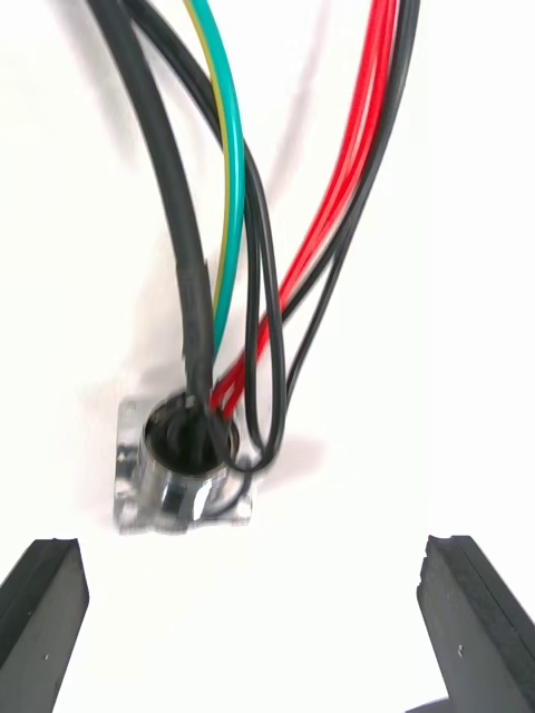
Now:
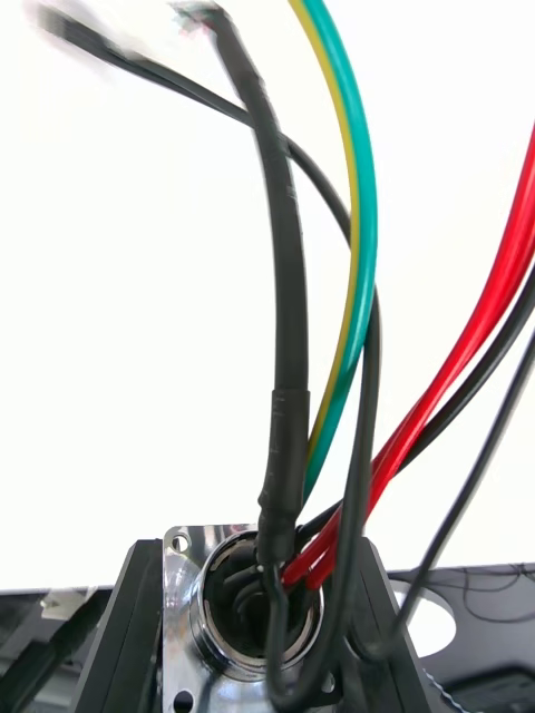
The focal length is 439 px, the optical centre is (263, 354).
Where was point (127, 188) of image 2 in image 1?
out of view
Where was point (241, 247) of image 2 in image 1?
[54, 505]
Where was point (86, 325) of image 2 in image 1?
out of view
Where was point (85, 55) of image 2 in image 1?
out of view
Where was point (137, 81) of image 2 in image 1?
out of view
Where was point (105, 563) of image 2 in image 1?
out of view
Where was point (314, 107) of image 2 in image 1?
[86, 380]
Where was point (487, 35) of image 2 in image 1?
[238, 303]
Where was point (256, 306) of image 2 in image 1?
[91, 551]
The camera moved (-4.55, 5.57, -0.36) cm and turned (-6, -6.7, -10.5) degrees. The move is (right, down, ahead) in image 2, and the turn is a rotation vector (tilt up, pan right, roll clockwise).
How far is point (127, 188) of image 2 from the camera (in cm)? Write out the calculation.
In image 1: out of view, so can't triangulate
Estimated depth ≈ 13.8 cm
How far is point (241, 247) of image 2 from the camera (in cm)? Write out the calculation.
In image 1: (54, 505)
Lens distortion: small
Corrected for the turn = (54, 505) rotated by (6, 6.7, 10.5) degrees = (100, 417)
Disparity in y = 417 − 247 = 170 px
Pixels from centre = 417 − 354 = 63 px
Depth = (focal length × move down − pixels from centre × move ahead) ÷ disparity = (439 × 5.57 − 63 × (-0.36)) ÷ 170 = (2445.23 − (-22.68)) ÷ 170 = 2467.91 ÷ 170 = 14.5 cm
